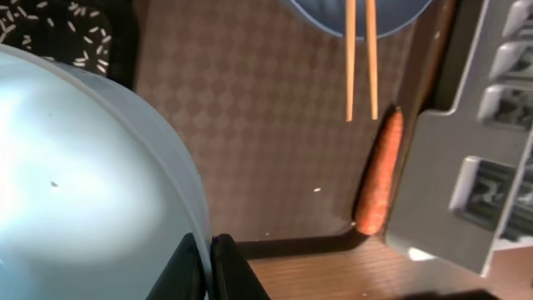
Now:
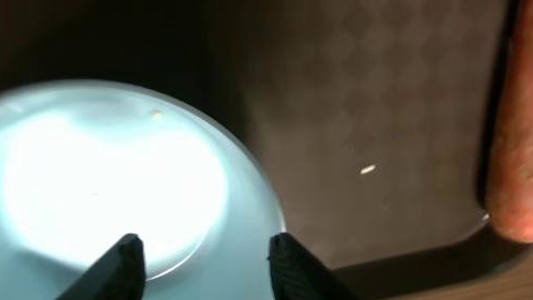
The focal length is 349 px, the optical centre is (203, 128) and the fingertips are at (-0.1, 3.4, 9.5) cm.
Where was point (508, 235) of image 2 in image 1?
[361, 230]
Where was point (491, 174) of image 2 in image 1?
[359, 202]
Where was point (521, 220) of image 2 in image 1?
[368, 223]
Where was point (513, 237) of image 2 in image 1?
[363, 231]
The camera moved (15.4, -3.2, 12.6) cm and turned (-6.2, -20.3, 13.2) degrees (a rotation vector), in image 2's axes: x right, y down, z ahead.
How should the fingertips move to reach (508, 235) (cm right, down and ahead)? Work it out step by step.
In image 1: (361, 230)
Lens distortion: small
With the camera's turn undone = (361, 230) rotated by (6.2, 20.3, -13.2) degrees = (563, 148)
Shift in y = 148 - 235 = -87 px
Pixels from centre = 148 - 128 = 20 px
Depth = (focal length * move down - pixels from centre * move ahead) / shift = (349 * (-3.2) - 20 * 12.6) / (-87) = (-1116.8 - 252) / (-87) = -1368.8 / (-87) = 15.7 cm
Right of the camera: about 13.9 cm
Down from the camera: about 4.9 cm
From the fingertips = (right, down, depth) - fingertips = (13.9, 4.9, 15.7) - (-0.1, 3.4, 9.5) = (14.0, 1.5, 6.2) cm
Between the fingers? no
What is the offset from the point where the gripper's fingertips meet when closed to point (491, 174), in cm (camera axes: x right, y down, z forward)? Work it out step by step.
In image 1: (359, 202)
Lens distortion: too large to triangulate
Depth: about 16.1 cm
Right of the camera: about 13.5 cm
Down from the camera: about 2.1 cm
From the fingertips = (right, down, depth) - fingertips = (13.5, 2.1, 16.1) - (-0.1, 3.4, 9.5) = (13.6, -1.3, 6.6) cm
Between the fingers? no
